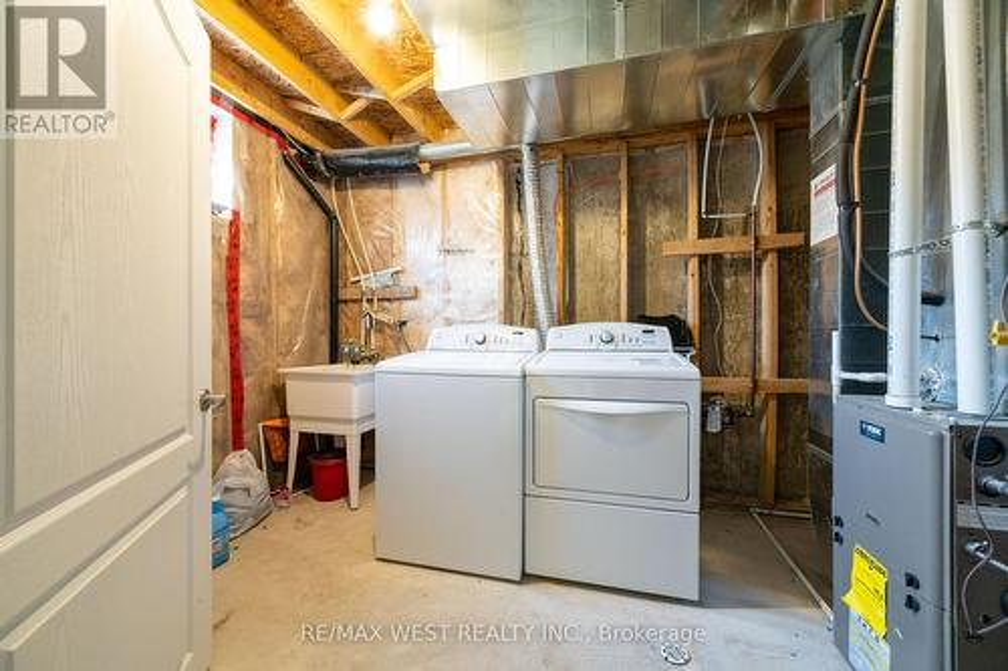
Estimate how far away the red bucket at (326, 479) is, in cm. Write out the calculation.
Edge pixels: (328, 452), (328, 502)
True size ≈ 31.3 cm
Apparent size = 502 - 452 = 50 px
Focal length ≈ 430 px
Depth = focal length · true size / apparent size = 430 · 31.3 / 50 = 269.2 cm
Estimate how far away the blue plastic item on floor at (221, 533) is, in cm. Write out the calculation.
Edge pixels: (217, 497), (219, 567)
True size ≈ 32.7 cm
Apparent size = √((219 - 217)² + (567 - 497)²) = 70 px
Depth = focal length · true size / apparent size = 430 · 32.7 / 70 = 200.9 cm
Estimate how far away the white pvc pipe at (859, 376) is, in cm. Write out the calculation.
Edge pixels: (833, 330), (833, 401)
True size ≈ 26.8 cm
Apparent size = 401 - 330 = 71 px
Depth = focal length · true size / apparent size = 430 · 26.8 / 71 = 162.3 cm
